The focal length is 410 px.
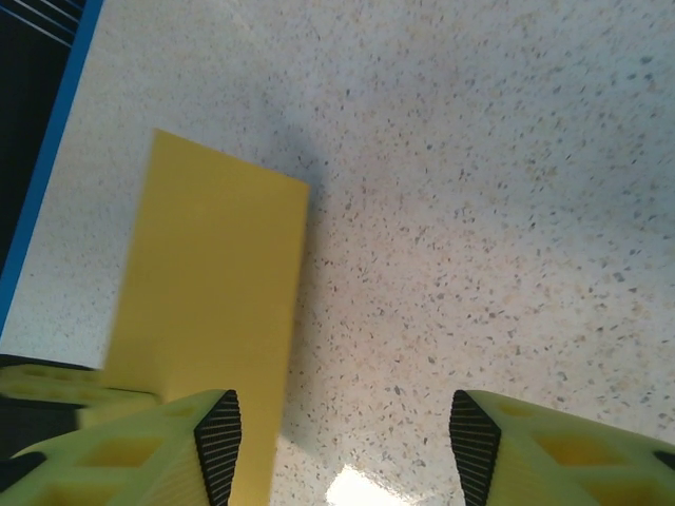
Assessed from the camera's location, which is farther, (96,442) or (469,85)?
(469,85)

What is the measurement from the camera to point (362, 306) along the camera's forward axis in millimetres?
254

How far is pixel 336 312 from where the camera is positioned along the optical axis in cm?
26.2

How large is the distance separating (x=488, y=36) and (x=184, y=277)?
0.22 m

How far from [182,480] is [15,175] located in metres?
0.66

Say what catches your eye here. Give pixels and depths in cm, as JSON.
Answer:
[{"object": "yellow paper", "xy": [211, 306], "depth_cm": 21.4}]

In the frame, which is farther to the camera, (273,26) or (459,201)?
(273,26)

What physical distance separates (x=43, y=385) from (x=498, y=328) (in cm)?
20.7

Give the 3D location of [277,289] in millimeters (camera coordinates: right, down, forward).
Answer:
(-36, 19, 242)

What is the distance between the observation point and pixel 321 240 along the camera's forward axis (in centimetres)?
27.9

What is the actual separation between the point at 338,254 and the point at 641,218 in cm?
16.2

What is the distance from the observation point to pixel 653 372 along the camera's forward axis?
174mm

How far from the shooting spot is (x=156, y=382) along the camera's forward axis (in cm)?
19.4

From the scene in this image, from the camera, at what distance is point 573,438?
68 mm

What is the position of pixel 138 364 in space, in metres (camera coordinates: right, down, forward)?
(-0.093, 0.050, 0.191)

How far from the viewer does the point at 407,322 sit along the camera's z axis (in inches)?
9.29

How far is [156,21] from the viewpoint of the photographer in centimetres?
44.9

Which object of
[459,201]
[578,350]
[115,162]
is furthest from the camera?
[115,162]
